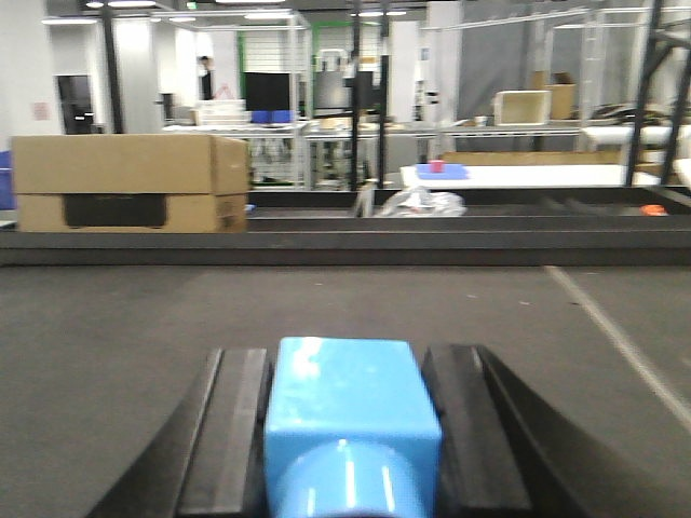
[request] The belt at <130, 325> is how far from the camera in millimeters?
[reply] 904
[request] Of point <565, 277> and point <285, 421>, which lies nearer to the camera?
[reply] point <285, 421>
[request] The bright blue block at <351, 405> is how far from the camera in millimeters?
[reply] 88
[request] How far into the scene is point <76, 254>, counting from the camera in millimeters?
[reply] 1189
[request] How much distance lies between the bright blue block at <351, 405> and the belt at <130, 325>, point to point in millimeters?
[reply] 899
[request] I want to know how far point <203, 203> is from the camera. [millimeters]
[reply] 1163
